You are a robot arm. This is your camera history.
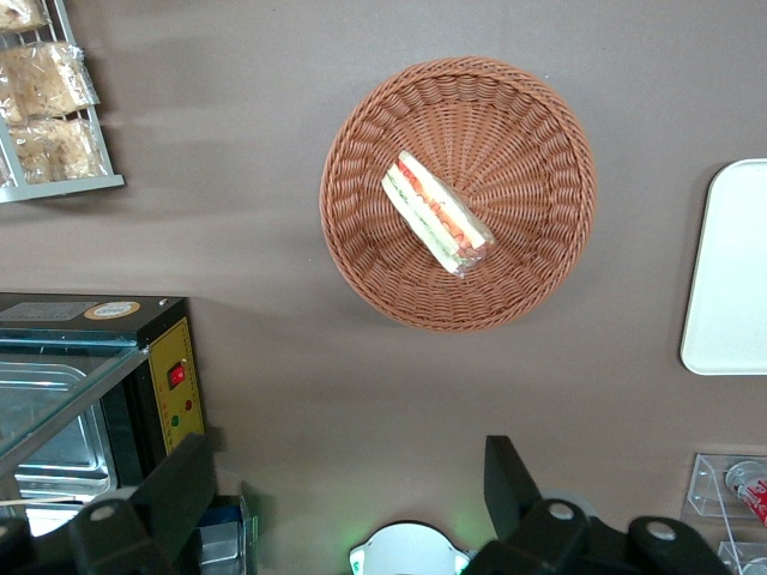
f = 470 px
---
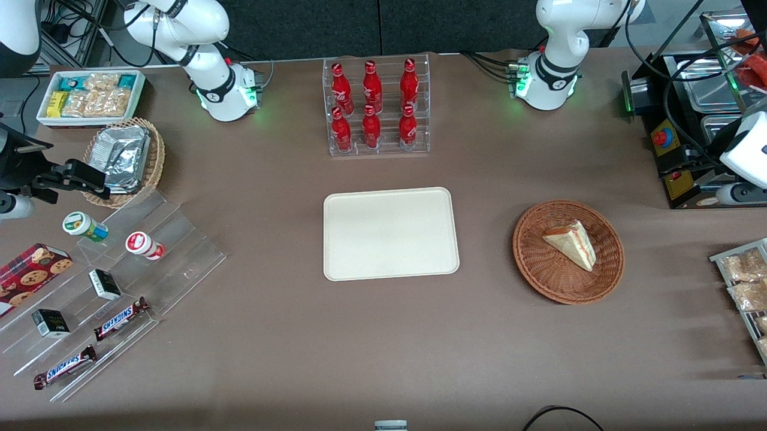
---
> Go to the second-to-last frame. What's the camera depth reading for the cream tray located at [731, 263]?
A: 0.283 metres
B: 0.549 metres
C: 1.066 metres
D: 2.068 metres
B
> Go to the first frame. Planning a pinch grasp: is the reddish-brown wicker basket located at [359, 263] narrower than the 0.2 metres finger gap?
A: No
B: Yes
A
